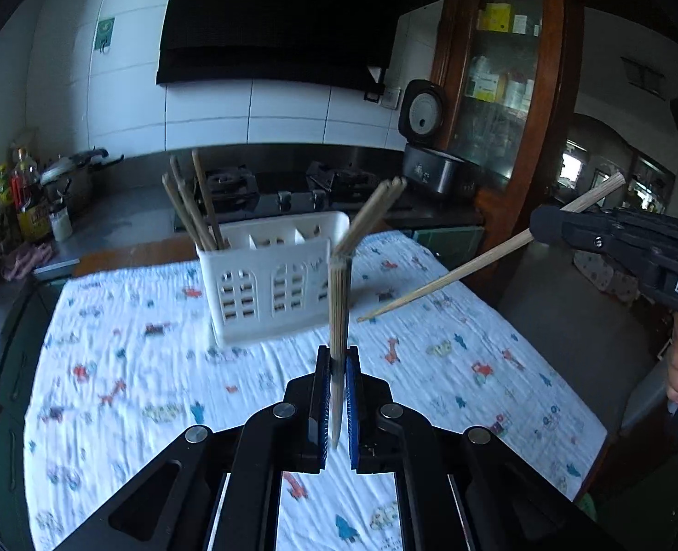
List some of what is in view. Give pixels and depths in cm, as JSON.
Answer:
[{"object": "white slotted utensil caddy", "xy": [276, 280], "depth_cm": 32.0}, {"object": "wooden cabinet", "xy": [497, 101], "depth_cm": 93.0}, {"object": "cloth-covered table", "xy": [129, 377], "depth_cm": 26.7}, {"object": "open rice cooker", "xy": [433, 165], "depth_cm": 99.2}]

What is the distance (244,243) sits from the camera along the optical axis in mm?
339

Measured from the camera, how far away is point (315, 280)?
0.351 metres

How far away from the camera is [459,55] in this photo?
954 mm

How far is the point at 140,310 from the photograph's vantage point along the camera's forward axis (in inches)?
14.30

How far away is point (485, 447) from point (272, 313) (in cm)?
31.1

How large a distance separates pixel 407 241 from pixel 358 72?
2.626 ft

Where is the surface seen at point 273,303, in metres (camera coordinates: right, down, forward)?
(-0.079, 0.033, 0.336)

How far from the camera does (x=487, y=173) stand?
109.1 cm

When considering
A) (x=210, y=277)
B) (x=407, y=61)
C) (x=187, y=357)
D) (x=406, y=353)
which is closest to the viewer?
(x=210, y=277)

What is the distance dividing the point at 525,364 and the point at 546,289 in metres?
2.494

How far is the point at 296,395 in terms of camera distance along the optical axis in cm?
9.3

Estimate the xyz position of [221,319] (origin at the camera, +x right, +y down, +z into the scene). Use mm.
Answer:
(-142, 52, 320)

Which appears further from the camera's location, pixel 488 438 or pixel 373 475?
pixel 373 475

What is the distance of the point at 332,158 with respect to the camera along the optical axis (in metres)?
1.169

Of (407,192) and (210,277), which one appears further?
(407,192)

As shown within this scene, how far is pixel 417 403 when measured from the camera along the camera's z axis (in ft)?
1.015

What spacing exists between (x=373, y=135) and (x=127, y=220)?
1079 mm
